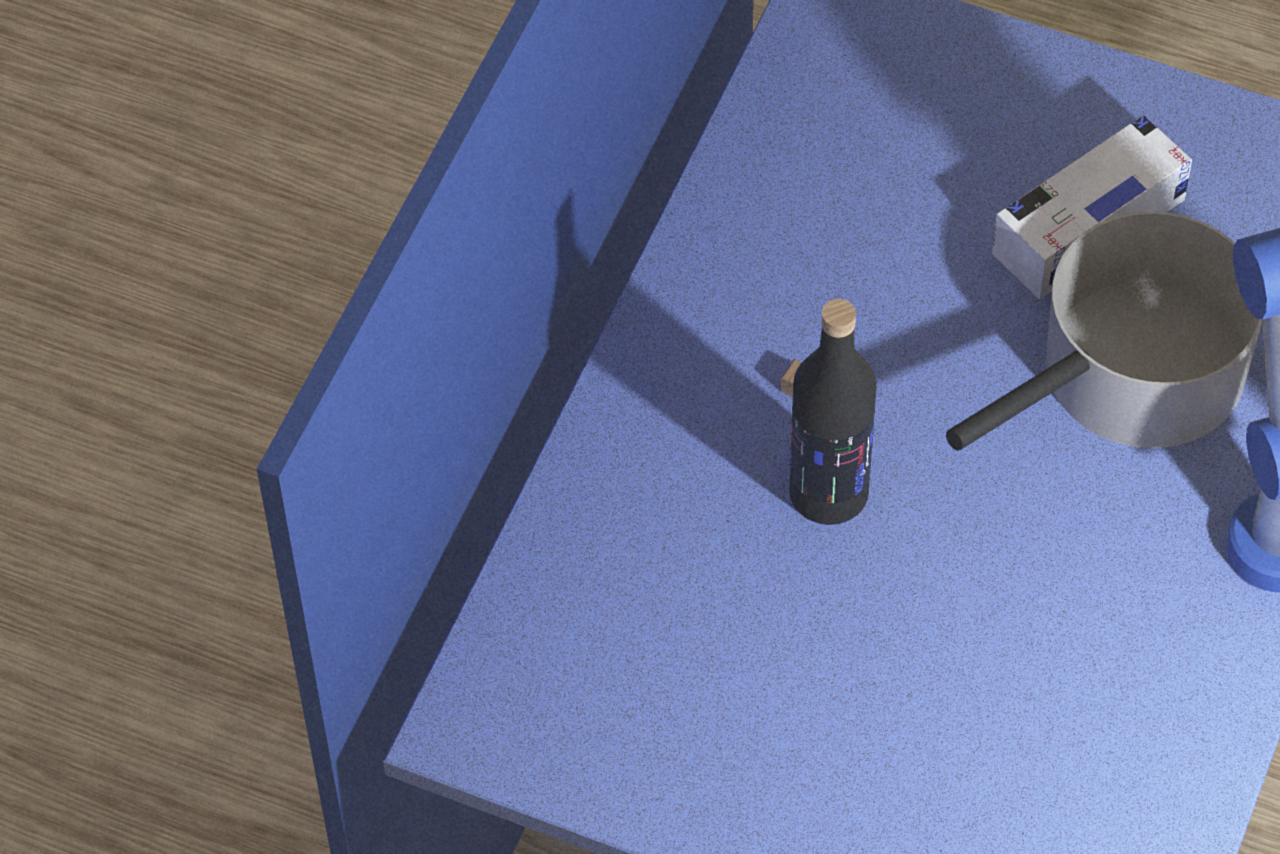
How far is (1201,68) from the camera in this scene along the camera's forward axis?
483.4 centimetres

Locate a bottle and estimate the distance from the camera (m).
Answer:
[832,423], 3.341 m

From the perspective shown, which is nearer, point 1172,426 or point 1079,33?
point 1172,426

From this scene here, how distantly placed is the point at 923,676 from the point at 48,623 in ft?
4.584

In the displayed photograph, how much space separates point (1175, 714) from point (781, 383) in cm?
50.2

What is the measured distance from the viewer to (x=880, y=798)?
3335 mm

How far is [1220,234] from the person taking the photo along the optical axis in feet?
11.565

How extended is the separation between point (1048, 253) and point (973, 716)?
0.484 metres

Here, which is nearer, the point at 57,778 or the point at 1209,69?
the point at 57,778

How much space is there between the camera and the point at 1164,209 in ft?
12.047

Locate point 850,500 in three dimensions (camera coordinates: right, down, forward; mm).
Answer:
(198, 69, 3463)

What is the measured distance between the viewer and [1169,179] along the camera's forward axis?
362.9 centimetres

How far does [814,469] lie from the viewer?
134.43 inches

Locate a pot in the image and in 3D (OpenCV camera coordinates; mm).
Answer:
(1139,335), at (488, -89, 3597)

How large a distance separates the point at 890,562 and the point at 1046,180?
432 millimetres

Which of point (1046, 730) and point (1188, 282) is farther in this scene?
point (1188, 282)

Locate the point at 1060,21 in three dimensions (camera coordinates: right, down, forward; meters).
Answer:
(0.557, -0.537, 4.879)

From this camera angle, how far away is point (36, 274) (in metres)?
4.683

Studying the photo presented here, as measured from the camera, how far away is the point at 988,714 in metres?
3.379
